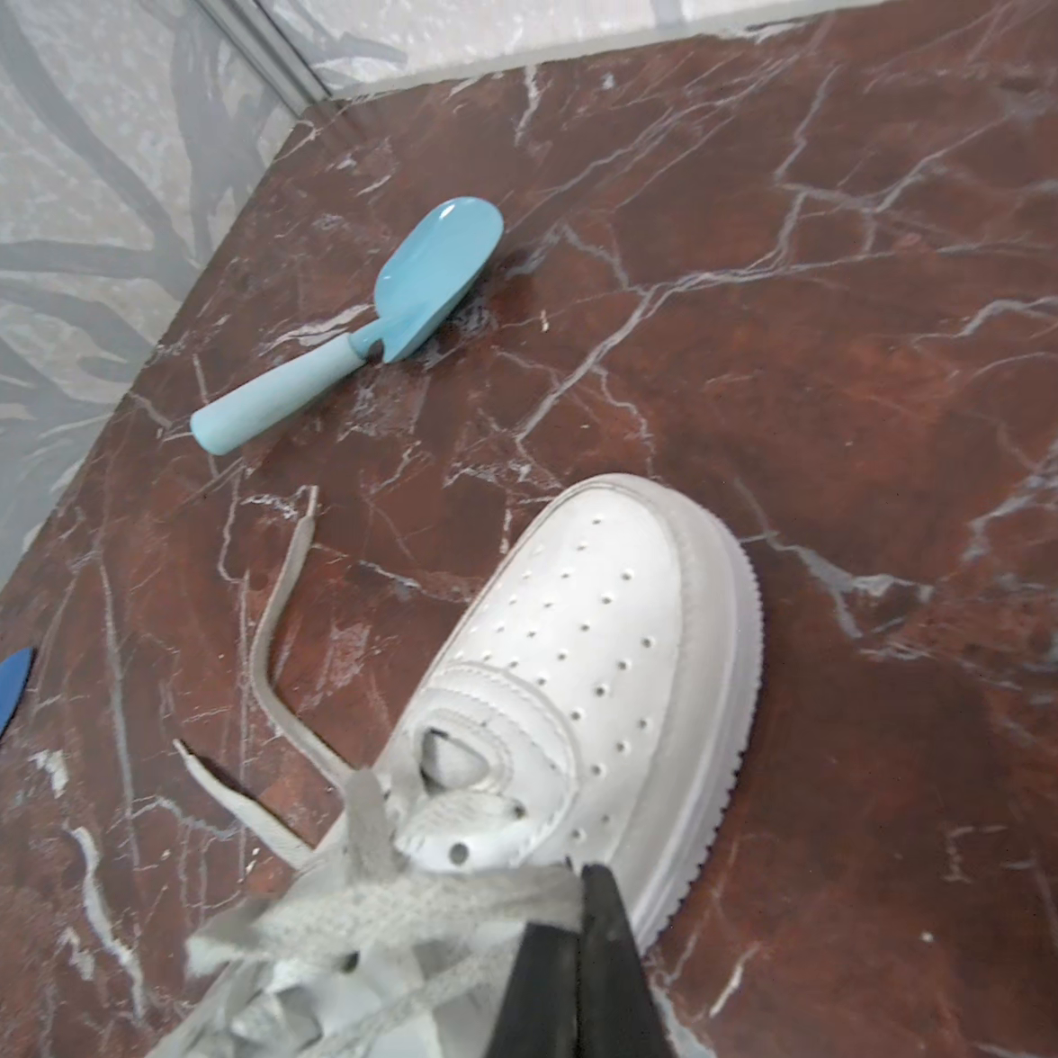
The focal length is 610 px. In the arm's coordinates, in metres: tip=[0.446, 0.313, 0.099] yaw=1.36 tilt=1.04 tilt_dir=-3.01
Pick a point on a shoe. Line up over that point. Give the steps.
Shoe: at (569, 736)
Spot straight below the gripper: (723, 888)
Error right in the image ≈ -0.010 m
Error up in the image ≈ 0.028 m
Image right, in the arm's axes = (cos(yaw), sin(yaw)) = (cos(1.36), sin(1.36)) = (0.209, 0.978)
Image up, in the arm's axes = (-sin(yaw), cos(yaw)) = (-0.978, 0.209)
Move = error right · image right + error up · image up = -0.010 · (0.209, 0.978) + 0.028 · (-0.978, 0.209) = (-0.029, -0.004) m
Target = tip + move = (0.446, 0.313) + (-0.029, -0.004) = (0.417, 0.309) m
Distance to move = √((-0.029)² + (-0.004)²) = 0.029 m
Lined up before moving (within 0.02 m)? 0.029 ≥ 0.02, so no
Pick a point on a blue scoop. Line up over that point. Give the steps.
Blue scoop: at (425, 279)
Spot straight below the gripper: (723, 888)
Error right in the image ≈ -0.117 m
Error up in the image ≈ 0.261 m
Image right, in the arm's axes = (cos(yaw), sin(yaw)) = (cos(1.36), sin(1.36)) = (0.209, 0.978)
Image up, in the arm's axes = (-sin(yaw), cos(yaw)) = (-0.978, 0.209)
Move = error right · image right + error up · image up = -0.117 · (0.209, 0.978) + 0.261 · (-0.978, 0.209) = (-0.280, -0.060) m
Target = tip + move = (0.446, 0.313) + (-0.280, -0.060) = (0.166, 0.253) m
Distance to move = √((-0.280)² + (-0.060)²) = 0.286 m
Lined up before moving (within 0.02 m)? 0.286 ≥ 0.02, so no
